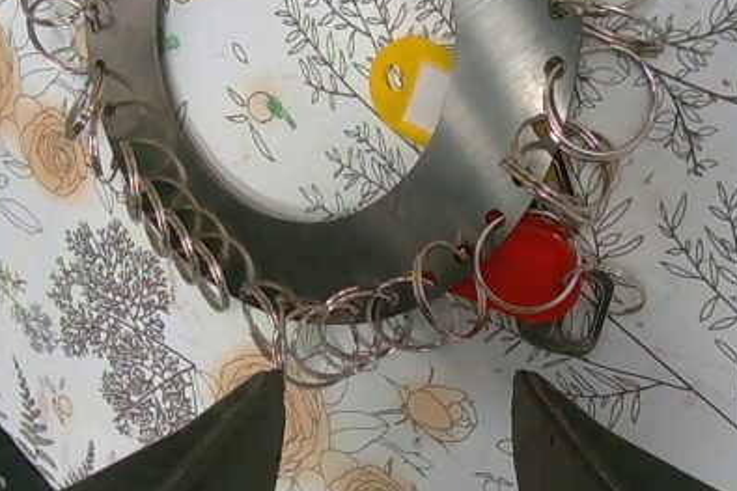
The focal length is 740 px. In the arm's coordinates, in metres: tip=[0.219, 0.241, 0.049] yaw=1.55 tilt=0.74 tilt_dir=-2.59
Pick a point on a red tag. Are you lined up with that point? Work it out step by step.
Red tag: at (527, 271)
Spot straight below the gripper: (463, 336)
Offset right in the image ≈ 0.017 m
Offset up in the image ≈ 0.019 m
Image right, in the arm's axes = (cos(yaw), sin(yaw)) = (cos(1.55), sin(1.55)) = (0.021, 1.000)
Image up, in the arm's axes = (-sin(yaw), cos(yaw)) = (-1.000, 0.021)
Move = offset right × image right + offset up × image up = 0.017 × (0.021, 1.000) + 0.019 × (-1.000, 0.021) = (-0.019, 0.017) m
Target = tip + move = (0.219, 0.241) + (-0.019, 0.017) = (0.200, 0.258) m
Length of the move = √((-0.019)² + 0.017²) = 0.025 m
Lined up (within 0.02 m)? 0.025 ≥ 0.02, so no
